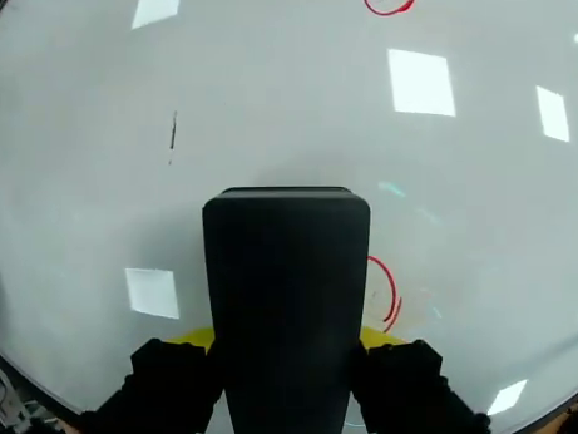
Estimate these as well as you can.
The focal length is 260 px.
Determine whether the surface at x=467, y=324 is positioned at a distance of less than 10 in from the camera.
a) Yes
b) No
a
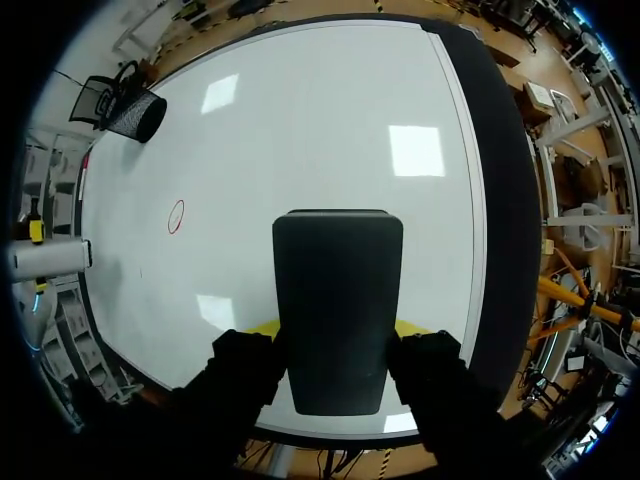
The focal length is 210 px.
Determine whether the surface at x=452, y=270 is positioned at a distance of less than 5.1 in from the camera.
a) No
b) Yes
a
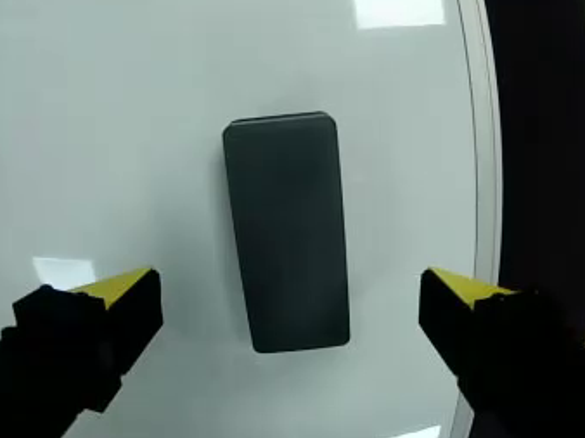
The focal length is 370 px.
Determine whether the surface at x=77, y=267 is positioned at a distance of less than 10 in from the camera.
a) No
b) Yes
b
